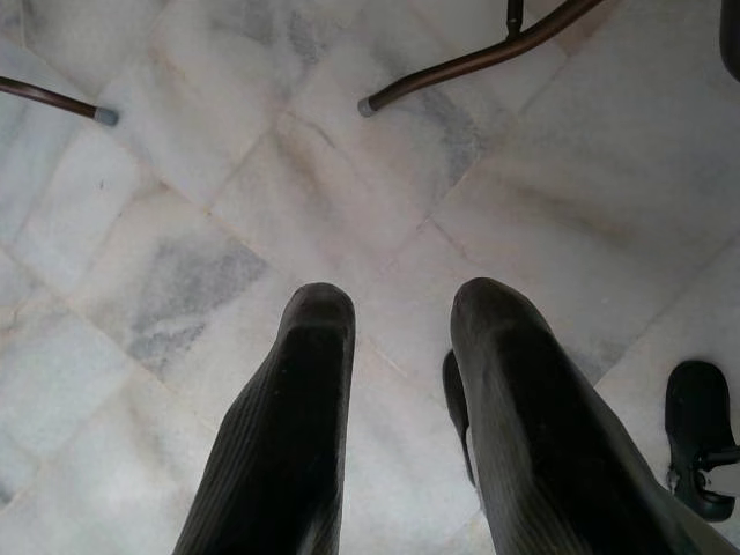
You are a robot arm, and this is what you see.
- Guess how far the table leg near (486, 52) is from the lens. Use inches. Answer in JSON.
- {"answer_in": 20.8}
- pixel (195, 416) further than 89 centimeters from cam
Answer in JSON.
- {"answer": false}
